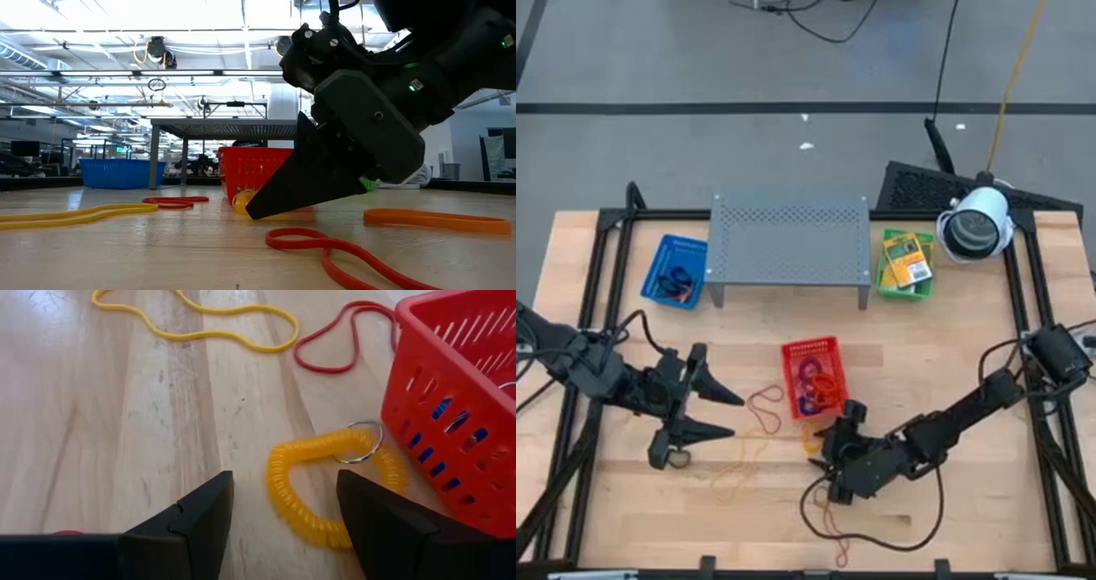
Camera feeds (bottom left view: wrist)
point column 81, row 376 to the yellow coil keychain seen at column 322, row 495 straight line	13.3 centimeters
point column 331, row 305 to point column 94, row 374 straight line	14.7 centimeters
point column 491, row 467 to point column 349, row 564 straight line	5.3 centimeters
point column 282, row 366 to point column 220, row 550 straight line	9.6 centimeters
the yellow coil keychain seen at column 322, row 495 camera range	10.3 centimeters
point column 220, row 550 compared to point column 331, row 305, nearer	Point column 220, row 550
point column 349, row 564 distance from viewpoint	9.1 centimeters
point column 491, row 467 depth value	7.5 centimeters
